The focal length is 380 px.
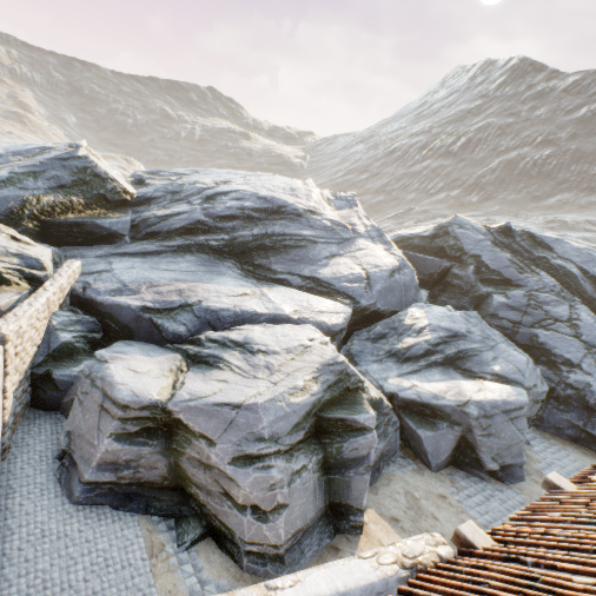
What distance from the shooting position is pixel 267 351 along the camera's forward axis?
9.88 metres

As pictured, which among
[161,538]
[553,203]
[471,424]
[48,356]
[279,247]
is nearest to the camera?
[161,538]

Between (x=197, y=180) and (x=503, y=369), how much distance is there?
16588mm

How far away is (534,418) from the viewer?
1635 cm

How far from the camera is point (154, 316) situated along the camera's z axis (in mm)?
11295

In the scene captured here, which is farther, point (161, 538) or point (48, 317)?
point (48, 317)

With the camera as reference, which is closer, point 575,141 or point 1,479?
point 1,479

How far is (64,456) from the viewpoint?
29.1ft

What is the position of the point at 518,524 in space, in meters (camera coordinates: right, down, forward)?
(3.44, 3.53, 6.50)

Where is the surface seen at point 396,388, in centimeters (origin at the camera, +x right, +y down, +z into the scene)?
(321, 294, 1308)

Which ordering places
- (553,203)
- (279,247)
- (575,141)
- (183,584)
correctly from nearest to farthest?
(183,584) → (279,247) → (553,203) → (575,141)

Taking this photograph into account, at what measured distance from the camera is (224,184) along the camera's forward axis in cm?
2028

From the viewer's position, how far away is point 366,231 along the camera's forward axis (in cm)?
1943

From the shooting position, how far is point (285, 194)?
19680 mm

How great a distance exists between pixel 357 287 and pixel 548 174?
261 feet

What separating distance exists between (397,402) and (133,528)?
838 centimetres

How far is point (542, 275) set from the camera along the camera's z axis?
65.2ft

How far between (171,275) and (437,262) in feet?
47.7

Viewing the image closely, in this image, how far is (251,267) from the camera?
52.7 ft

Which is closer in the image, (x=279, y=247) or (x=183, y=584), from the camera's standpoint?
(x=183, y=584)

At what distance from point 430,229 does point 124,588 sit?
2252 centimetres

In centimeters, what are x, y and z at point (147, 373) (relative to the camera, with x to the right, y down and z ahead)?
(-375, 187, 923)

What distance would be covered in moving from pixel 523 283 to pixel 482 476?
1078 cm
